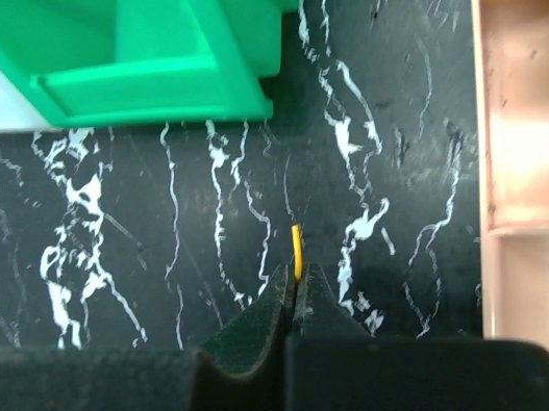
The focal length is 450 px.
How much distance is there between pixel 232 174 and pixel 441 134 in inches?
3.89

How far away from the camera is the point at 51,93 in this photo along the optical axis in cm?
21.7

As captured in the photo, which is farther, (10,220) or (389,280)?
(10,220)

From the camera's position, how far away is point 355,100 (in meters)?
0.192

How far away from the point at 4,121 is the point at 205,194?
0.114 meters

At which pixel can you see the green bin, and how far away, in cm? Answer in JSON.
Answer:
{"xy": [141, 40], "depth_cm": 24.7}

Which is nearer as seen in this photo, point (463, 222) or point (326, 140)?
point (463, 222)

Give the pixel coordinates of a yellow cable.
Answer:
[297, 246]

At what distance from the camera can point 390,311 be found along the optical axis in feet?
0.601

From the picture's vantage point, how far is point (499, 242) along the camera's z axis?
12.7 cm

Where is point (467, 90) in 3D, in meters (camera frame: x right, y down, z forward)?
(0.075, -0.045, 0.170)

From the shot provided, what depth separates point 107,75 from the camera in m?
0.198

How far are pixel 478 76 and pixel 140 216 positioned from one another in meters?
0.184

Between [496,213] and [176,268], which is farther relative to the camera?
[176,268]

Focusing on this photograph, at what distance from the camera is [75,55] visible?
232mm

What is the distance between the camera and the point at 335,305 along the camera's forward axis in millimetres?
104

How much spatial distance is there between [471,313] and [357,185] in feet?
0.227

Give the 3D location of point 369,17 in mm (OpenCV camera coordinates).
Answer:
(40, -80, 190)

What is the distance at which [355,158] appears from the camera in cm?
19.2
